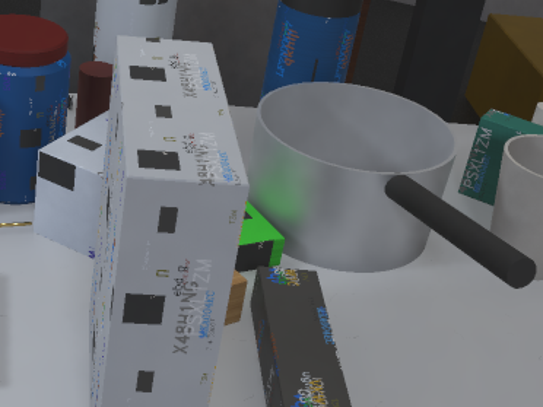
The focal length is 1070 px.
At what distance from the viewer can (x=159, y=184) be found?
0.53 m

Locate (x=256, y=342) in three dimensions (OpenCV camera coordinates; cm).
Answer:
(-1.1, 10.3, 79.5)

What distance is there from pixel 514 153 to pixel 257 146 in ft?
0.72

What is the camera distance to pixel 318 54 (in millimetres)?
995

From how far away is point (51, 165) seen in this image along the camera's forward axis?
0.83 metres

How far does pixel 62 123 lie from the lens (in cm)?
89.1

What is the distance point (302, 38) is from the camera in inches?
38.94

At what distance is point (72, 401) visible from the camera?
702 mm

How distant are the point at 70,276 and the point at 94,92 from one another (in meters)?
0.22

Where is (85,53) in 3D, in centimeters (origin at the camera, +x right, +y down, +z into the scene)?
(-39.6, -32.2, 227.7)

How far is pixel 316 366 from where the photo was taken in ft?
2.37

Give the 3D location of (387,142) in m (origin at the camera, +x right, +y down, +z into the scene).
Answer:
(0.105, -0.056, 1.009)

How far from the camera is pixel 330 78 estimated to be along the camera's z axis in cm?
101.3

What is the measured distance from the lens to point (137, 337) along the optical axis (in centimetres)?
57.7
